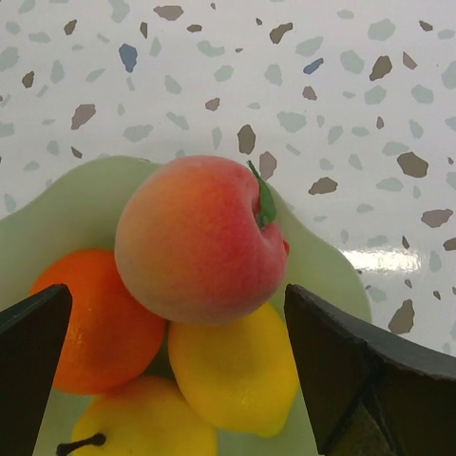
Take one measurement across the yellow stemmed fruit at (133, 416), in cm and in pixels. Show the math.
Real span ~ 6.0 cm
Edges: (81, 416), (199, 416)
Span in pixels = 199 - 81 = 118 px
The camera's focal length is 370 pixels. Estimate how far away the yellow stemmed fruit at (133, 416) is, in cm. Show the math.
Depth = focal length * real span / span in pixels = 370 * 6.0 / 118 = 18.8 cm
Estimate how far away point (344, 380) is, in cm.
9.0
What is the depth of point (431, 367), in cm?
6.9
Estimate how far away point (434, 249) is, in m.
0.241
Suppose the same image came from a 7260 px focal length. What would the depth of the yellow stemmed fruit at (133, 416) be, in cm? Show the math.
Depth = focal length * real span / span in pixels = 7260 * 6.0 / 118 = 369.2 cm
